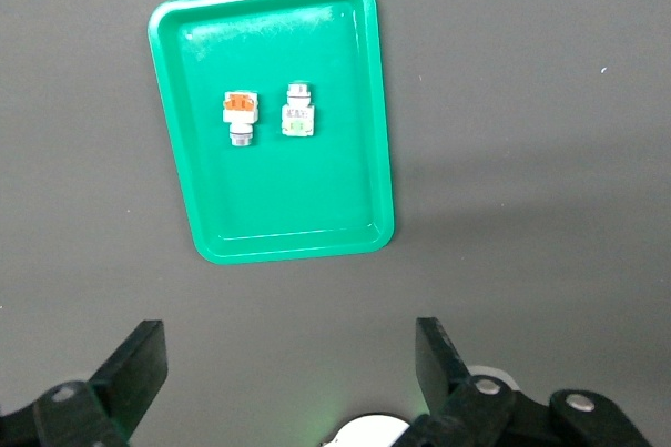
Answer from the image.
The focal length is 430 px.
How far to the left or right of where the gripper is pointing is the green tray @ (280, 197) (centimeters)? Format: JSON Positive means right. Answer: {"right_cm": -4.3}
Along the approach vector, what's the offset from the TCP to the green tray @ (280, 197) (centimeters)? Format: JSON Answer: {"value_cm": 41.1}
